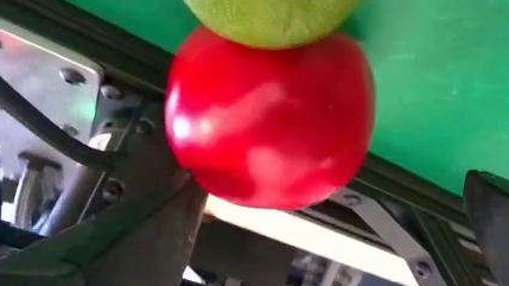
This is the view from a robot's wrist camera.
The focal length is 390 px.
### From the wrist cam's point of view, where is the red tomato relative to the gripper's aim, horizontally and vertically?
0.018 metres to the left, 0.023 metres up

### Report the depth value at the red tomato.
~0.100 metres

